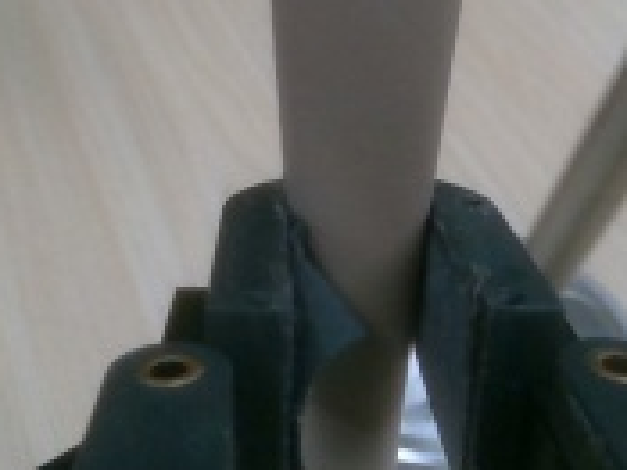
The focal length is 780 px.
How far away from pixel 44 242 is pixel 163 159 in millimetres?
67

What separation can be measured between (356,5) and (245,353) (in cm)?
3.5

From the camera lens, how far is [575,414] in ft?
0.225

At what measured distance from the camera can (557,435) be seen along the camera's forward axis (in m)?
0.073

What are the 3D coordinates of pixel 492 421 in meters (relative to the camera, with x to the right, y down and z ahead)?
(0.018, 0.018, 0.079)

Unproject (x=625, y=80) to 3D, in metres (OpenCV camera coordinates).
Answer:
(0.079, -0.039, 0.200)

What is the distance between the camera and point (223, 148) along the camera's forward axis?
14.28 inches

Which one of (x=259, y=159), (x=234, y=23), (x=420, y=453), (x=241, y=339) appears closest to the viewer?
(x=241, y=339)

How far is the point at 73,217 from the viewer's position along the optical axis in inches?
12.86

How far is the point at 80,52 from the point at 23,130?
0.060m

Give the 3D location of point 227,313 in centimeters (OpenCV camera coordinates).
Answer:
(-0.8, 0.8, 7.5)

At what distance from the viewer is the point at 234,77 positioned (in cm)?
39.2

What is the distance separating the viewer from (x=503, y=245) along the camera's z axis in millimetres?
86

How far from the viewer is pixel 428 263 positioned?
0.094 meters

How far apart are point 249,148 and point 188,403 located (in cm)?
30.5

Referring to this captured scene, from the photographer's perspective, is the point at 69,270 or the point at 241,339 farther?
the point at 69,270

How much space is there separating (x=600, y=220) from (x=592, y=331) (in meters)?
0.099

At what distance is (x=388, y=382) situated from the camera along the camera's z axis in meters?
0.107

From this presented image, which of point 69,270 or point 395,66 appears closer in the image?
point 395,66

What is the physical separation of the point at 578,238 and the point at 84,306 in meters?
0.183

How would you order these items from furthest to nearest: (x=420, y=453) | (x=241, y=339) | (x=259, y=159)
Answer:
(x=259, y=159) > (x=420, y=453) > (x=241, y=339)

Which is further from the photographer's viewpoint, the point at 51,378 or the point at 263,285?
the point at 51,378

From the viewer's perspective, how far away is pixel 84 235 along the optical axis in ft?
1.056
